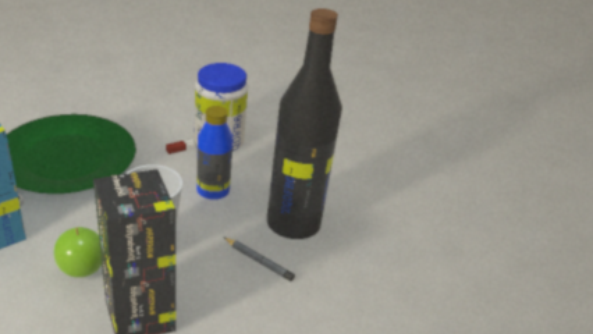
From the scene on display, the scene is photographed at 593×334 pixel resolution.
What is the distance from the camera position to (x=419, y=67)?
135.0 cm

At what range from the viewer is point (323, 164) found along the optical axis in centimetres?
82.8

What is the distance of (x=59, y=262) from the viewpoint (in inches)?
29.55

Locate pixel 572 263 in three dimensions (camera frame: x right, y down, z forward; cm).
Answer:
(35.5, 12.8, 91.6)

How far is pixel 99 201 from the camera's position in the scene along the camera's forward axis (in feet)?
2.057

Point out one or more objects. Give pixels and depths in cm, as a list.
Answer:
- plate (68, 152): 98.6 cm
- jar (223, 92): 96.8 cm
- bottle (215, 155): 89.3 cm

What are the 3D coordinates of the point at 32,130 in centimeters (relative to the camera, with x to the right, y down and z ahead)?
(-42.6, -6.1, 101.2)

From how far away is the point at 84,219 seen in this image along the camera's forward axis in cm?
87.0

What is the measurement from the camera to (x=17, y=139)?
985 millimetres

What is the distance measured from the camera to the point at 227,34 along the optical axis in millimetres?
1399

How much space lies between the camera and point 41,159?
0.963 m
